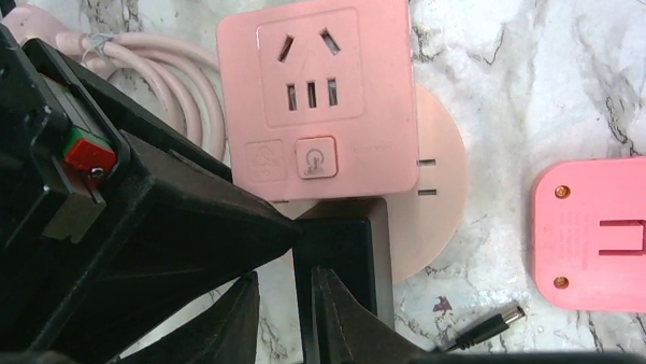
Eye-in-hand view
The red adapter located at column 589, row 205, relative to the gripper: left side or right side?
Right
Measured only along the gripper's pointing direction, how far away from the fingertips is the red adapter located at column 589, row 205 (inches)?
1.4 inches
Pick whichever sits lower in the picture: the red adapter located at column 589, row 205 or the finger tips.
The finger tips
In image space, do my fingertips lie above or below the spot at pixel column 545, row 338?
Above
